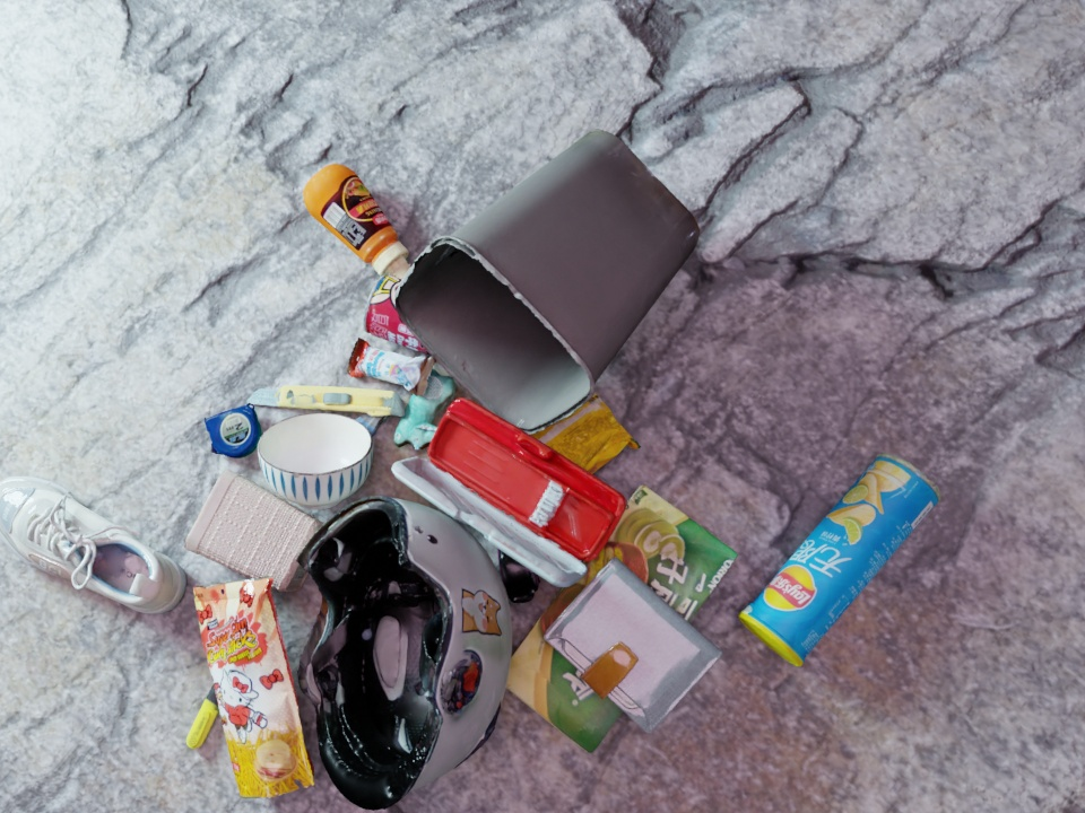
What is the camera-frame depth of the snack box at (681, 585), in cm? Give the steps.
Edges: (688, 516), (540, 716)
Physical size across the view: about 24.2 cm
Size in pixels = sqrt((688 - 540)^2 + (716 - 516)^2) = 249 px
Focal length: about 1040 px
Distance from the camera = focal length * physical size / size in pixels = 1040 * 24.2 / 249 = 101.1 cm
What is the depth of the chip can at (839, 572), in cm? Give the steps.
Edges: (917, 468), (766, 644)
Physical size across the view: about 22.0 cm
Size in pixels = sqrt((917 - 766)^2 + (644 - 468)^2) = 232 px
Distance from the camera = focal length * physical size / size in pixels = 1040 * 22.0 / 232 = 98.6 cm
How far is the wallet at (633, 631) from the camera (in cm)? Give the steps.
Edges: (575, 596), (685, 695)
Physical size across the view: about 13.5 cm
Size in pixels = sqrt((685 - 575)^2 + (695 - 596)^2) = 148 px
Distance from the camera = focal length * physical size / size in pixels = 1040 * 13.5 / 148 = 94.9 cm
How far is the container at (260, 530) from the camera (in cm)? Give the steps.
Edges: (194, 522), (303, 576)
Physical size across the view: about 12.4 cm
Size in pixels = sqrt((303 - 194)^2 + (576 - 522)^2) = 122 px
Distance from the camera = focal length * physical size / size in pixels = 1040 * 12.4 / 122 = 105.7 cm
